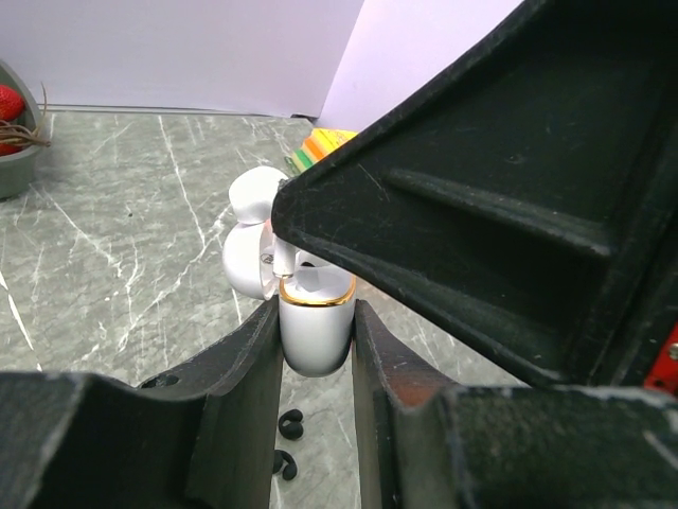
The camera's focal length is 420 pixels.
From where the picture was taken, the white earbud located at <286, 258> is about 5 inches away.
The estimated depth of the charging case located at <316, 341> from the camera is 5 inches.
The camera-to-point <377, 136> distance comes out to 3 inches.
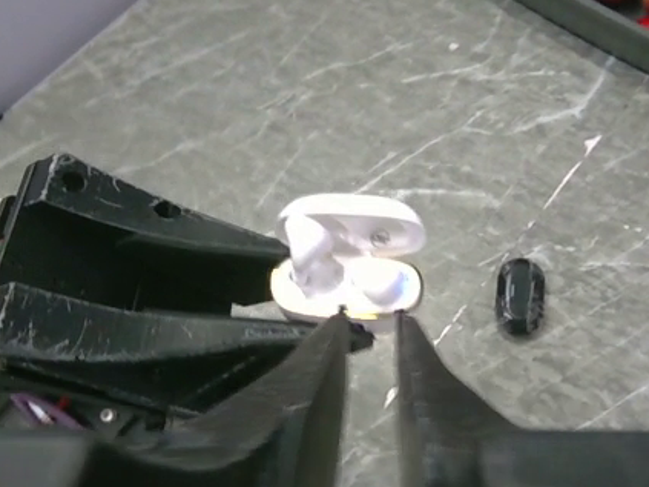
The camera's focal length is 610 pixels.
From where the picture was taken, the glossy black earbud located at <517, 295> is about 19 inches away.
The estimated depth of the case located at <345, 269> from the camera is 8 inches.
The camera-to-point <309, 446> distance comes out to 4 inches.
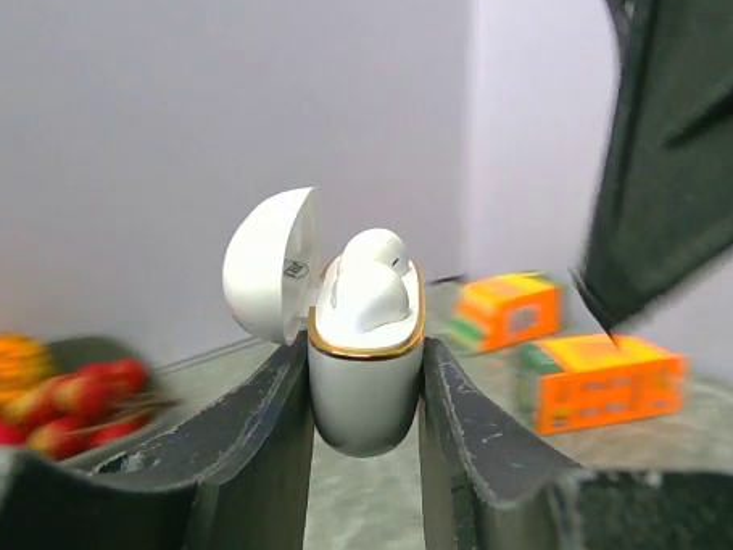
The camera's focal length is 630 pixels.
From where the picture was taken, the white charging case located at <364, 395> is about 5 inches away.
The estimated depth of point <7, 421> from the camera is 23 inches.
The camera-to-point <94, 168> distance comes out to 27 inches.
